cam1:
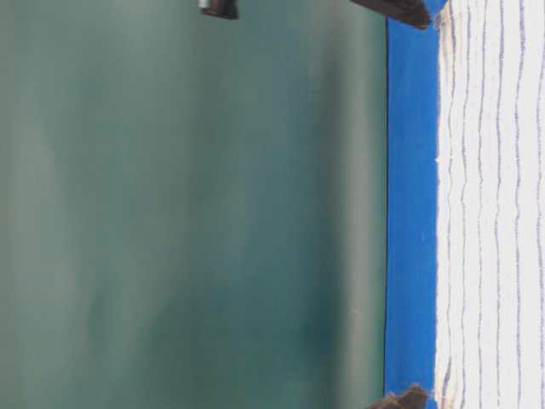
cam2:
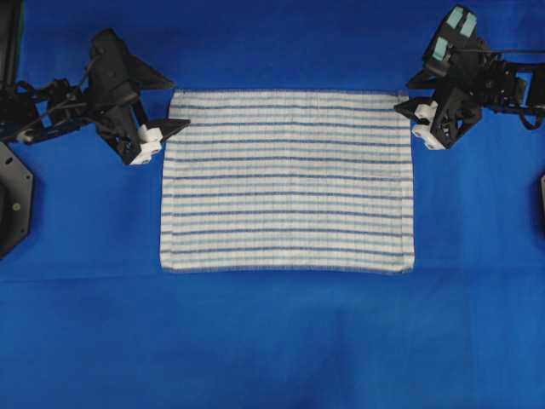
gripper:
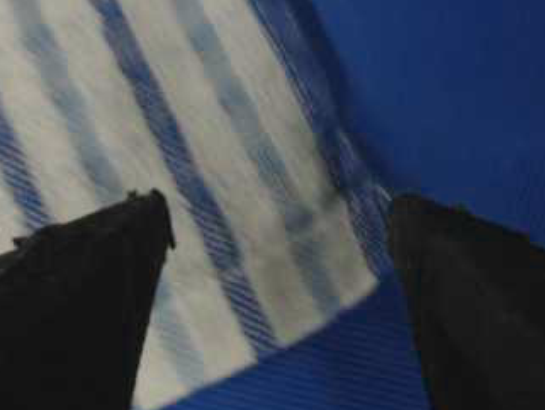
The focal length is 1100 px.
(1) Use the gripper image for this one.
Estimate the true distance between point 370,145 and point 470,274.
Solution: Approximately 87 millimetres.
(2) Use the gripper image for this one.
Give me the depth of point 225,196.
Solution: Approximately 198 millimetres.
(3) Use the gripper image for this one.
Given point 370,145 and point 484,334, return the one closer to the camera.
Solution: Point 484,334.
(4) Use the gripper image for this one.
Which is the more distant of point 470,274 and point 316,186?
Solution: Point 316,186.
